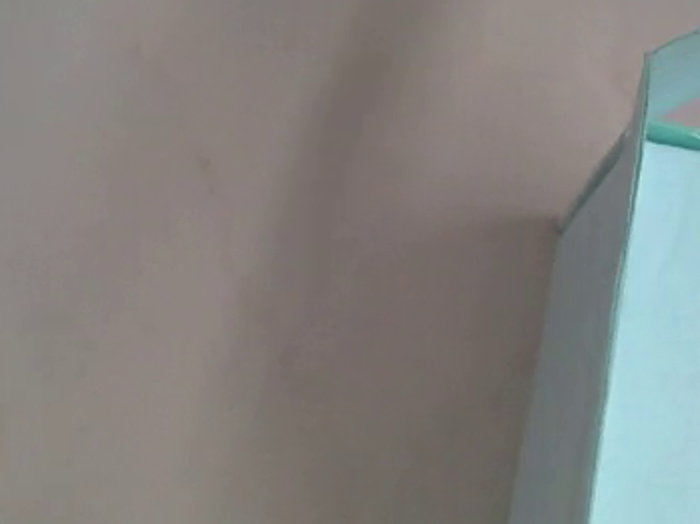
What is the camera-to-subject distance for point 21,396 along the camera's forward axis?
0.985 ft

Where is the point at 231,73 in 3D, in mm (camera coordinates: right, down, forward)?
(-47, -75, 320)

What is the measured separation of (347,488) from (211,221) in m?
0.113

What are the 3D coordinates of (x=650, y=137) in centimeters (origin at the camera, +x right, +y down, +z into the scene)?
(7.2, -3.0, 18.6)

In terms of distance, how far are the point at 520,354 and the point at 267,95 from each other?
0.141m

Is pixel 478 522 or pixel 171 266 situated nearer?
pixel 478 522

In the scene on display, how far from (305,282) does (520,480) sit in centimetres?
10.6

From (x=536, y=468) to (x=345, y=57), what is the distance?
17.4 cm

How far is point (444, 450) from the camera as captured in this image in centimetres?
28.1

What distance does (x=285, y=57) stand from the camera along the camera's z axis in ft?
1.047

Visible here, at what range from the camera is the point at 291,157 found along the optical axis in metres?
0.310

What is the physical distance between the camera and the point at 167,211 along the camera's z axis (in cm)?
31.0

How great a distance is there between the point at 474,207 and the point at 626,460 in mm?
143

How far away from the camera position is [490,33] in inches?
12.32

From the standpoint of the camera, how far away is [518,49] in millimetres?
310

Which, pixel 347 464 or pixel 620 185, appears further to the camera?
pixel 347 464

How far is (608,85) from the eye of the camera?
0.996 feet

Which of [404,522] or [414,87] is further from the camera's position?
[414,87]

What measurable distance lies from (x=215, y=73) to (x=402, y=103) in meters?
0.076

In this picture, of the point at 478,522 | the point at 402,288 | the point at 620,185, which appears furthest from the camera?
the point at 402,288

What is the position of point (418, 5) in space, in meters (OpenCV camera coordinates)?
(0.028, -0.103, 0.319)

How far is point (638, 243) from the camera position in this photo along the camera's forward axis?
0.594 ft

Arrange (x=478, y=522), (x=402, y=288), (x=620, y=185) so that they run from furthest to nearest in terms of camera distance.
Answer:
(x=402, y=288) > (x=478, y=522) > (x=620, y=185)
